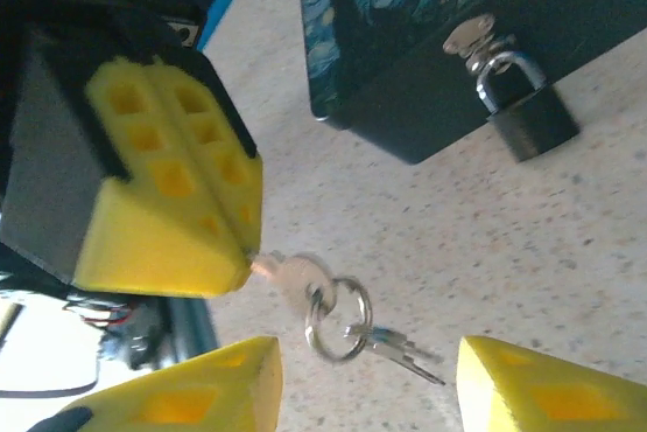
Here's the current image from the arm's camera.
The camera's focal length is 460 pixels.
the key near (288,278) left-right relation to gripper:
left
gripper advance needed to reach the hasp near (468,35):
5.2 inches
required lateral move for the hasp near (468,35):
right
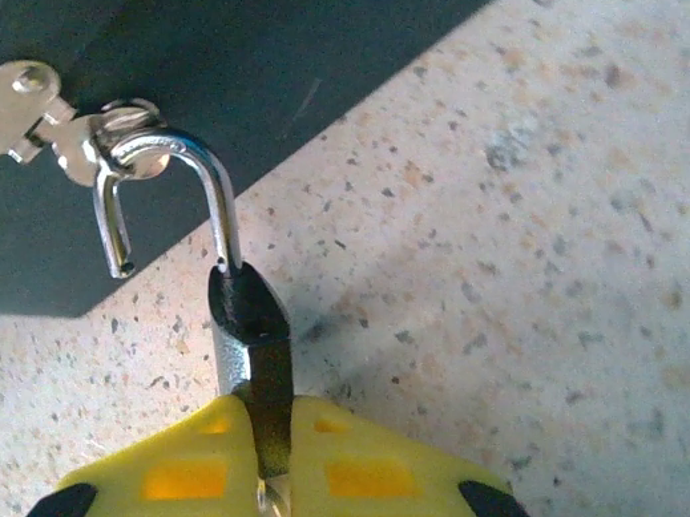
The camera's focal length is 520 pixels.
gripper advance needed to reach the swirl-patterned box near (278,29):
1.1 inches
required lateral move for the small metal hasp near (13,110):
left
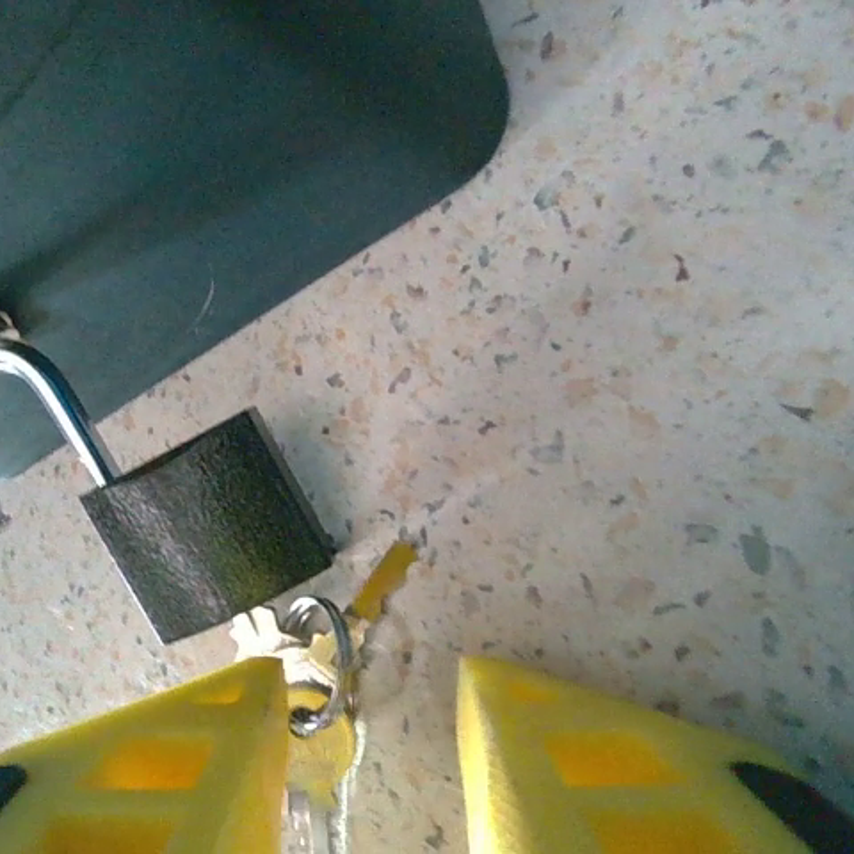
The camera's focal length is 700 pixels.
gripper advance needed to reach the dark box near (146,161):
0.8 inches
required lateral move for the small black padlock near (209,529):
left
